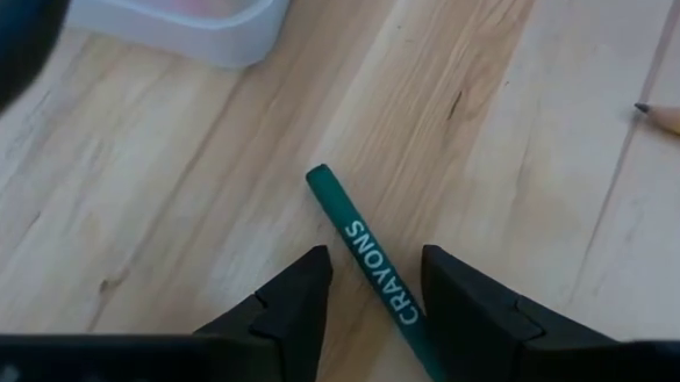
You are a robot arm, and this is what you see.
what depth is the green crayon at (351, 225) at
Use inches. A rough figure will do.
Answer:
3in
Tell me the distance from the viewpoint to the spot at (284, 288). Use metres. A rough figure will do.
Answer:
0.08m
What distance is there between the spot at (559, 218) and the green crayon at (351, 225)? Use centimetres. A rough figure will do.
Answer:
5cm
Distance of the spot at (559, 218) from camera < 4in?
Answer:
Yes
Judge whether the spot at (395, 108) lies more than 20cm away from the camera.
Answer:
No
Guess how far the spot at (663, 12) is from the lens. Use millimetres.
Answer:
98mm
